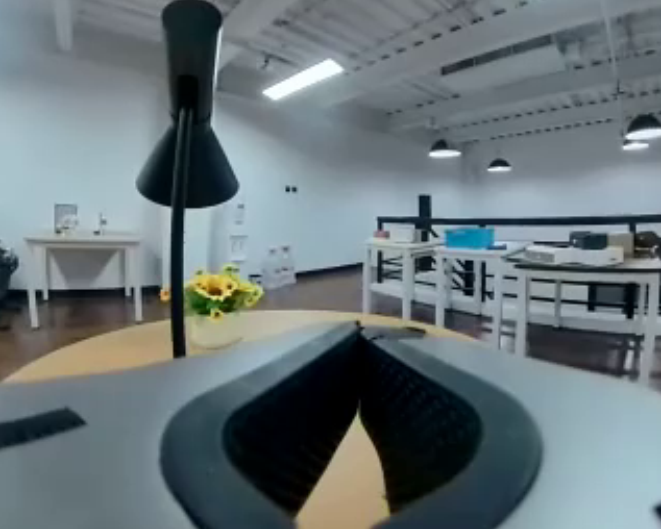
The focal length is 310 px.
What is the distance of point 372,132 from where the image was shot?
5295mm

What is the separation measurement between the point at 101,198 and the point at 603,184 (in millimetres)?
6804

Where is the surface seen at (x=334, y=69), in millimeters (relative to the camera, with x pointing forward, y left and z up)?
(2412, -10, 1690)

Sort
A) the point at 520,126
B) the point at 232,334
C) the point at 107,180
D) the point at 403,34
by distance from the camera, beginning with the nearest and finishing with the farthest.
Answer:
the point at 232,334, the point at 403,34, the point at 107,180, the point at 520,126

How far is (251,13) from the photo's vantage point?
1.95 metres

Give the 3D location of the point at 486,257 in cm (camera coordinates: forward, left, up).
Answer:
(210.1, -109.3, 1.2)

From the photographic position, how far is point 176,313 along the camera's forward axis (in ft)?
0.87

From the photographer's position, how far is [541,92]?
323.5cm

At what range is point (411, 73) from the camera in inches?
116.68

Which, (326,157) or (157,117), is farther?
(326,157)

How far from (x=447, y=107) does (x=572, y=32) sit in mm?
2373

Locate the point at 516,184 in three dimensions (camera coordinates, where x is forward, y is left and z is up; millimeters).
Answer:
(4818, -3223, 1258)

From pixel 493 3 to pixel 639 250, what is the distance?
92.06 inches

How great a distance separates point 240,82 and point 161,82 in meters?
1.04

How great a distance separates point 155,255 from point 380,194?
3835 millimetres

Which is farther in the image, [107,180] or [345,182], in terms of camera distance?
[345,182]

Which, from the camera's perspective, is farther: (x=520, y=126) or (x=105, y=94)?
(x=520, y=126)

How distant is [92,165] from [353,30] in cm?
309.8

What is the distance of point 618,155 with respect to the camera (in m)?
3.54

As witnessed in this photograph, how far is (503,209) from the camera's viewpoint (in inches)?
200.02

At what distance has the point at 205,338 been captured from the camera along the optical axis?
75.0cm

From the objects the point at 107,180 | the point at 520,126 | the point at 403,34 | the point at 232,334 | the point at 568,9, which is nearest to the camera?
the point at 232,334

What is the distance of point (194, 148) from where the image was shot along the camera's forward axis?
1.065ft
